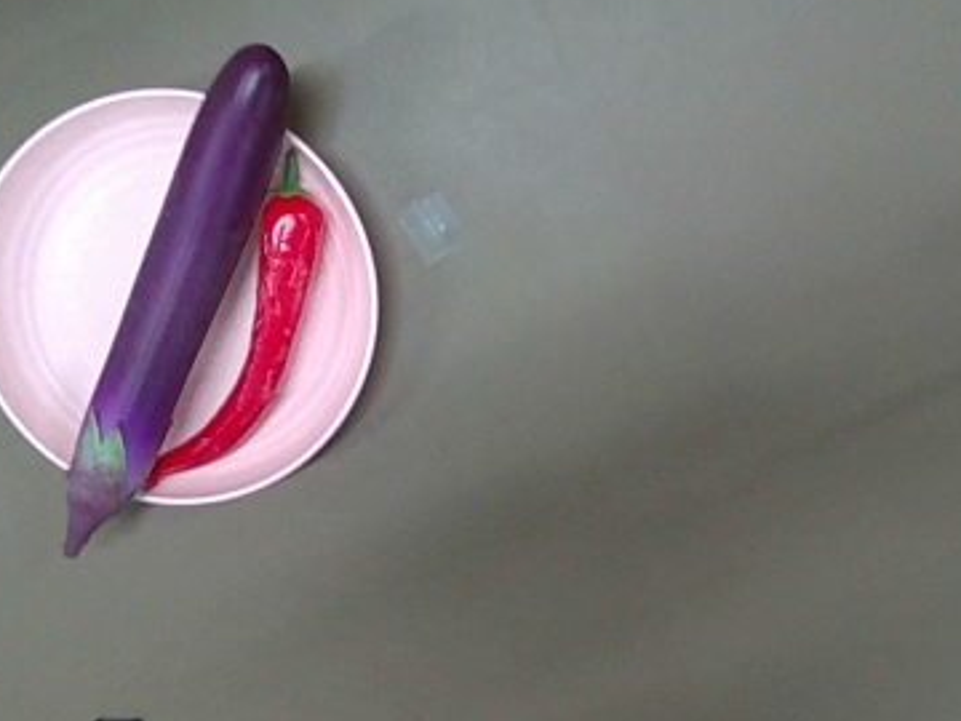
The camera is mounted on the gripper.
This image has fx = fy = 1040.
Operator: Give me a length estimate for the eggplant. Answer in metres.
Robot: 0.237
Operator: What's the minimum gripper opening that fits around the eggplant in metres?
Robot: 0.036
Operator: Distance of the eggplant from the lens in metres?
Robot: 0.450
